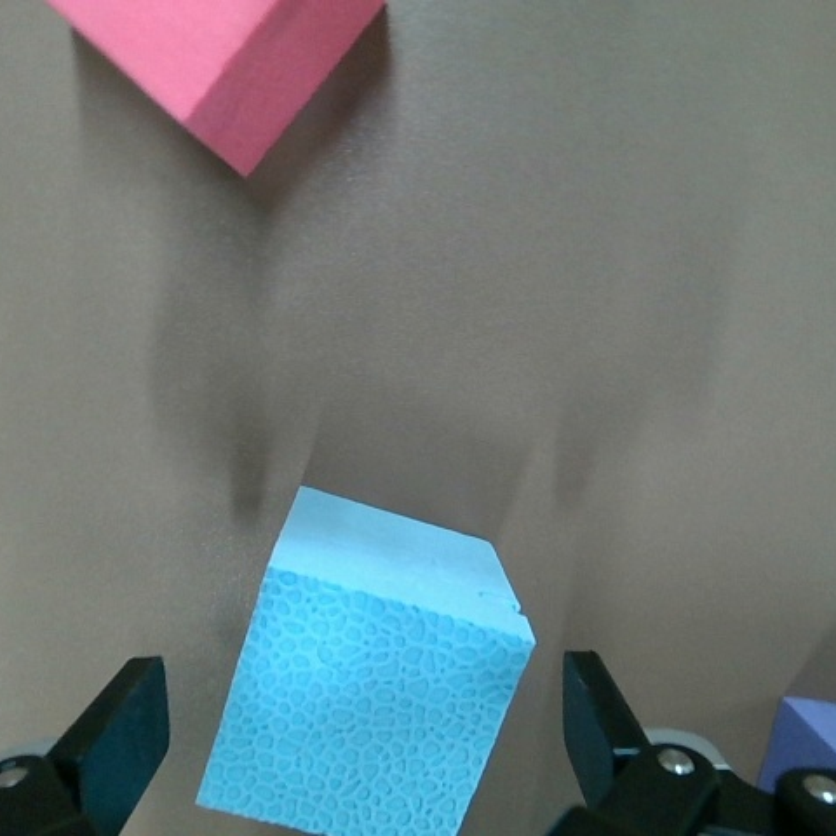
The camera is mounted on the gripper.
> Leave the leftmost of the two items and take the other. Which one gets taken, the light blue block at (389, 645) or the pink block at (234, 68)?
The light blue block
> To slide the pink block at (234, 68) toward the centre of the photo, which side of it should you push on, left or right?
Left
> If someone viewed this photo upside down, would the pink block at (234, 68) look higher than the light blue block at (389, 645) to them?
No
